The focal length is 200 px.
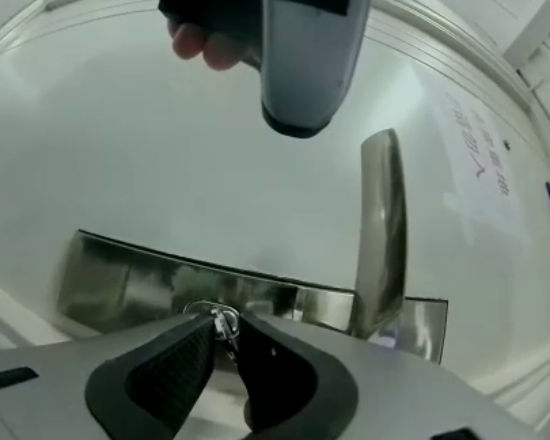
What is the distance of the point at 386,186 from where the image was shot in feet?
0.345

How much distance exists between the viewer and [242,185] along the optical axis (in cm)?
16.5

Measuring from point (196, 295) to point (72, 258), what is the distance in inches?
4.33

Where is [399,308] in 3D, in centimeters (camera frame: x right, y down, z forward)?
(5.5, 3.8, 8.3)

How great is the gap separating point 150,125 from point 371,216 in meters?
0.203

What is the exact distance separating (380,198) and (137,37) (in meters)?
0.406

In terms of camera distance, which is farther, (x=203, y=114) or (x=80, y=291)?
(x=203, y=114)

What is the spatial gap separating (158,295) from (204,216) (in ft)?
0.223

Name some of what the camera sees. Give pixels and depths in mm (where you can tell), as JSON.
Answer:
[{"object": "handle", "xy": [383, 224], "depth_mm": 100}, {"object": "key", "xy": [226, 322]}, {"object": "lock plate", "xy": [143, 283], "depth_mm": 123}]

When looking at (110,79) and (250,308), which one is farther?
(110,79)

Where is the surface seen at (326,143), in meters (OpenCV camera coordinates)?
(0.052, -0.073, 0.197)

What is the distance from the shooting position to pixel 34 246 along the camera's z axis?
10.3 centimetres

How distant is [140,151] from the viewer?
6.11 inches

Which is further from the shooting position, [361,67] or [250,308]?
[361,67]

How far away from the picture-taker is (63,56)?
178mm

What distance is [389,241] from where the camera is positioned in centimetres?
9.6

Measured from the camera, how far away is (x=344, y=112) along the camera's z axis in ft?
0.713

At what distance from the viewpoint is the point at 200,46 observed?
6.8 cm
